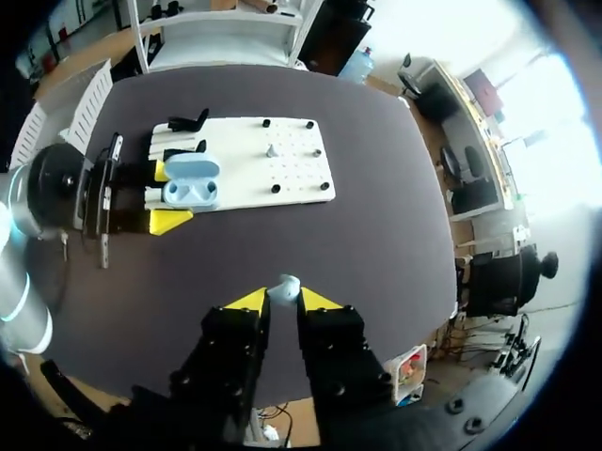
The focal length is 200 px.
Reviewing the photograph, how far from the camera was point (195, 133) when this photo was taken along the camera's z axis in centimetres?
27.5

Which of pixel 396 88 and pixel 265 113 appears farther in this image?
pixel 396 88

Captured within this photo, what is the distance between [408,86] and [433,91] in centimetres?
78.6

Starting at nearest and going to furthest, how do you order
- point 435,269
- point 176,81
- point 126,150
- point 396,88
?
point 126,150 < point 176,81 < point 435,269 < point 396,88

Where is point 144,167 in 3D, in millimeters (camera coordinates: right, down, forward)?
(-131, -46, 141)

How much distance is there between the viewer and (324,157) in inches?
13.01

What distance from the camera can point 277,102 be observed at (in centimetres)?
34.1

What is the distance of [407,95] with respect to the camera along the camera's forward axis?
5.841ft

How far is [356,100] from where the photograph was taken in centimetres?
41.2

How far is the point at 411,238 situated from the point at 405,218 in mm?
44

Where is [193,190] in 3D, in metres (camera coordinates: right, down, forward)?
(-0.077, -0.023, 0.146)

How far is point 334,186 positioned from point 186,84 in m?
0.365

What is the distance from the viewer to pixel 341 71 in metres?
1.345

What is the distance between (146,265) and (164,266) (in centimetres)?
3.0

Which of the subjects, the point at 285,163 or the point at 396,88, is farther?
the point at 396,88

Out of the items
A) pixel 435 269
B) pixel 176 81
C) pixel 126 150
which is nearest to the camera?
pixel 126 150

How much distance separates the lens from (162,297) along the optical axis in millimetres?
222

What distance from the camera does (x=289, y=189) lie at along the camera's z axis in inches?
11.77

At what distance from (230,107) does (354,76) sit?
162.1 cm

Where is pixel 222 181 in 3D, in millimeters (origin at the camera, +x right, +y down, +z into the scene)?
(-97, -54, 273)

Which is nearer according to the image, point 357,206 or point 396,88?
point 357,206

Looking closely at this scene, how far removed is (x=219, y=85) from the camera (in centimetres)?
31.7

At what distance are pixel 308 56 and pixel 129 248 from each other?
1787 millimetres
